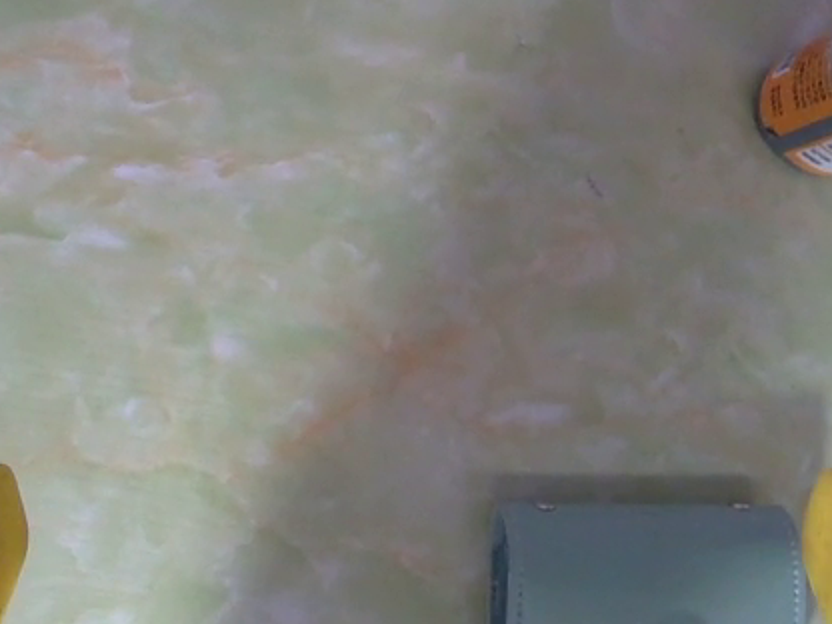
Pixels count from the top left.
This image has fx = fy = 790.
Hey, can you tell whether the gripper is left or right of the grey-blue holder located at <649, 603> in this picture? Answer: Left
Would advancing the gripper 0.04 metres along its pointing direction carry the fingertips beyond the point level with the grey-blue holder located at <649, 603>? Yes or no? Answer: No
